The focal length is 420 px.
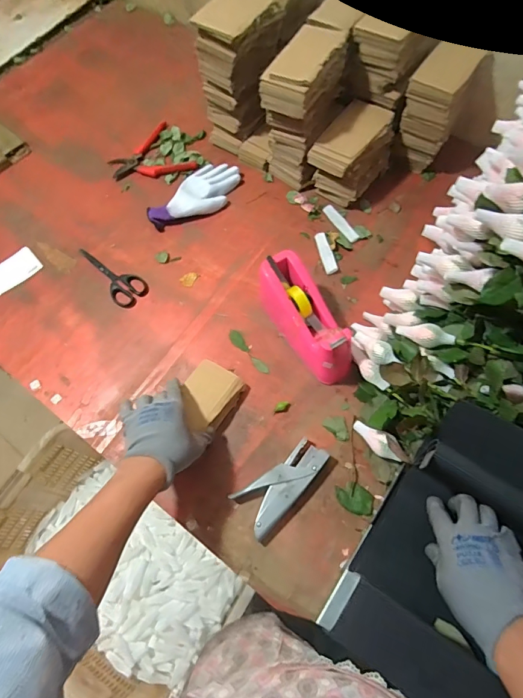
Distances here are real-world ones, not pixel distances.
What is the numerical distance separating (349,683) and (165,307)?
0.591 m

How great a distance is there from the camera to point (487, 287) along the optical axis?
0.490 metres

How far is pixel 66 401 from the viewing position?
2.279 ft

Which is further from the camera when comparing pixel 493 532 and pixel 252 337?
pixel 252 337

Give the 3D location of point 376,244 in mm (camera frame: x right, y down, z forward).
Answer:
(218, -197, 787)

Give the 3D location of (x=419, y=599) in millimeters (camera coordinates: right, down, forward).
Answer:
(193, 305, 508)

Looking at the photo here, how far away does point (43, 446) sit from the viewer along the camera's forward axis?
3.692 feet

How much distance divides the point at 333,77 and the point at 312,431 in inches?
23.25

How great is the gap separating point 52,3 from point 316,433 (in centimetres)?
136.1

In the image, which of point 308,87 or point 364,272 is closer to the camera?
point 308,87

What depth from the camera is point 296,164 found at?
2.609 ft

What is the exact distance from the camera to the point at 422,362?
0.587 meters

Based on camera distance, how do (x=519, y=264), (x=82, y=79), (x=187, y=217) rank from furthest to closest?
(x=82, y=79) > (x=187, y=217) > (x=519, y=264)

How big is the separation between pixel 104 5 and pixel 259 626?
1.523m

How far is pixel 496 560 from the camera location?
0.439 m

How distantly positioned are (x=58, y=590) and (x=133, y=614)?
2.896 feet

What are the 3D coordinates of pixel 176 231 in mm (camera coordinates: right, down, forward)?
(-168, -232, 821)

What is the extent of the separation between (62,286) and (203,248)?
0.902ft

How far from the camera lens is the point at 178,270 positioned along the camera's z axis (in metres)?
0.786

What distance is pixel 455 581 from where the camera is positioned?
43.7 cm

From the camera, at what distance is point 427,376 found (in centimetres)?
58.9

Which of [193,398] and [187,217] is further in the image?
[187,217]

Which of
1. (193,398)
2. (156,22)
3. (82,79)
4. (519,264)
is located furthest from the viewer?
(156,22)
